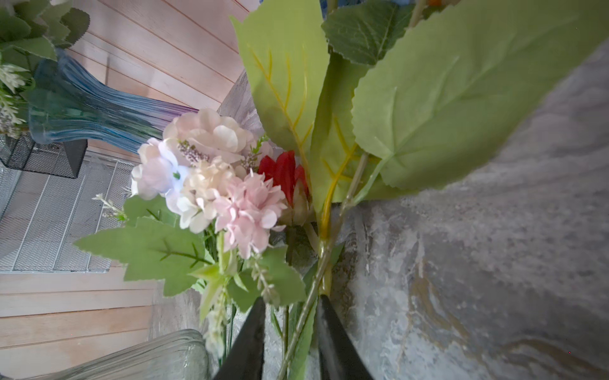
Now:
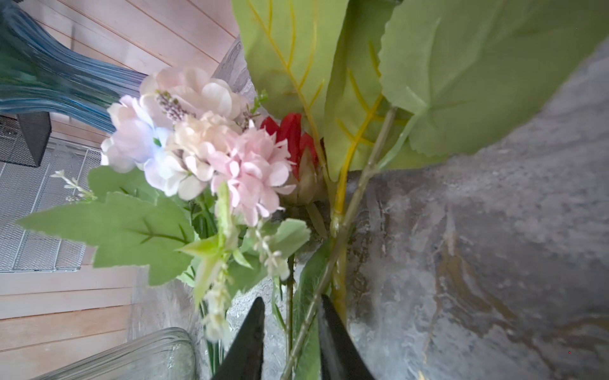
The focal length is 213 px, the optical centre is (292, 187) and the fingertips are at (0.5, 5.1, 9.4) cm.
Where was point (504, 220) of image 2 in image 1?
[463, 249]
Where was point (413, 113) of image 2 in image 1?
[381, 158]
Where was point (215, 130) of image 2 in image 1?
[221, 176]
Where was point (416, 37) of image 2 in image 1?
[380, 99]
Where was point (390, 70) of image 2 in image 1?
[360, 124]
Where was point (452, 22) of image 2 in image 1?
[408, 89]
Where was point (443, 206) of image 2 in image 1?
[416, 233]
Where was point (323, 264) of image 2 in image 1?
[311, 282]
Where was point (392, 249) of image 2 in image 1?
[374, 269]
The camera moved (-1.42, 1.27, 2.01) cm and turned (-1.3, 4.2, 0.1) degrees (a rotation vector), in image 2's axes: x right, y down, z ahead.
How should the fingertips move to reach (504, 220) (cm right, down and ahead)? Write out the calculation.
Same point in image 1: (463, 249)
Lens distortion: small
With the camera's turn undone = (463, 249) rotated by (1.3, -4.2, -0.1) degrees = (438, 240)
Parallax in x = 438 - 504 = -66 px
Pixels from centre = 438 - 292 = 146 px
Depth = (focal length * move right - pixels from centre * move ahead) / parallax = (213 * (-1.42) - 146 * 2.01) / (-66) = (-302.46 - 293.46) / (-66) = -595.92 / (-66) = 9.0 cm
Right of the camera = (x - centre x) * depth / focal length = (504 - 292) * 9.0 / 213 = 9.0 cm
Down from the camera = (y - centre y) * depth / focal length = (220 - 187) * 9.0 / 213 = 1.4 cm
From the fingertips = (right, down, depth) - fingertips = (9.0, 1.4, 9.0) - (0.5, 5.1, 9.4) = (8.5, -3.7, -0.4) cm
Would closing now pinch that exact spot? no
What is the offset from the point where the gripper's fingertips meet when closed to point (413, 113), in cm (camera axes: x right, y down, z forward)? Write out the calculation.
Same point in image 1: (381, 158)
Lens distortion: small
With the camera's turn undone = (381, 158) rotated by (1.3, -4.2, -0.1) degrees = (363, 154)
Parallax in x = 363 - 413 = -50 px
Pixels from centre = 363 - 292 = 71 px
Depth = (focal length * move right - pixels from centre * move ahead) / parallax = (213 * (-1.42) - 71 * 2.01) / (-50) = (-302.46 - 142.71) / (-50) = -445.17 / (-50) = 8.9 cm
Right of the camera ≈ 5.1 cm
Down from the camera ≈ -2.9 cm
From the fingertips = (right, down, depth) - fingertips = (5.1, -2.9, 8.9) - (0.5, 5.1, 9.4) = (4.6, -8.0, -0.5) cm
Would closing now pinch that exact spot? no
